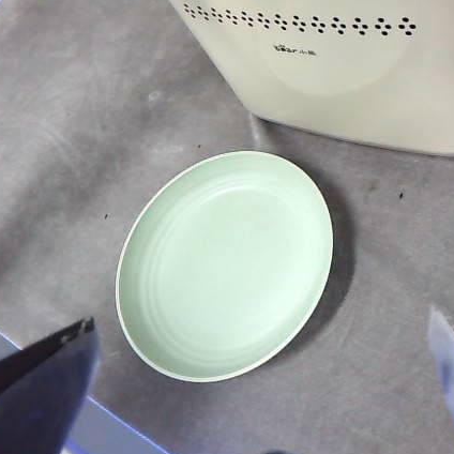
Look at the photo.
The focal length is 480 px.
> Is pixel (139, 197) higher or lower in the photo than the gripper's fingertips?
Higher.
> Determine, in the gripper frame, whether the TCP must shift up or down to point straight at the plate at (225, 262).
Down.
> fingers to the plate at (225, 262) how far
Approximately 28cm.
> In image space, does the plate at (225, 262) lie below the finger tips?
No.
